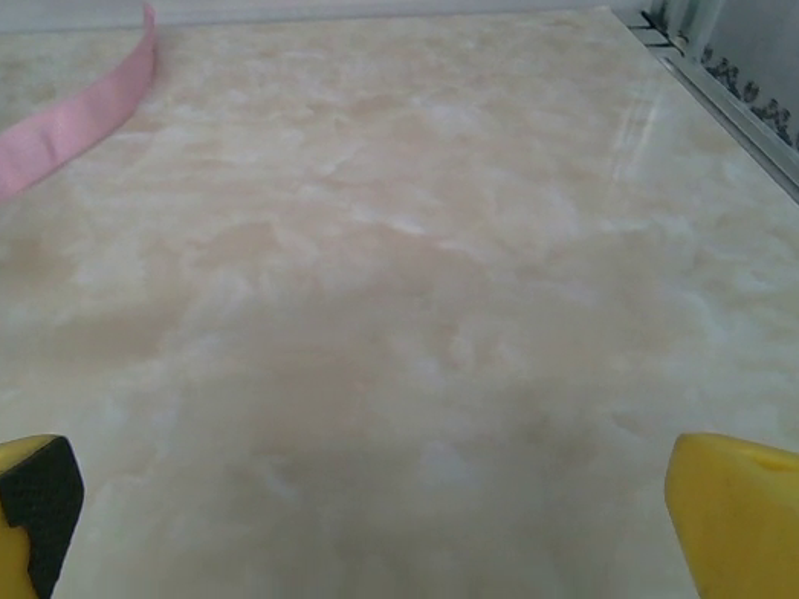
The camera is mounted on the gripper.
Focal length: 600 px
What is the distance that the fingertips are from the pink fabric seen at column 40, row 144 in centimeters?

about 26.2 cm

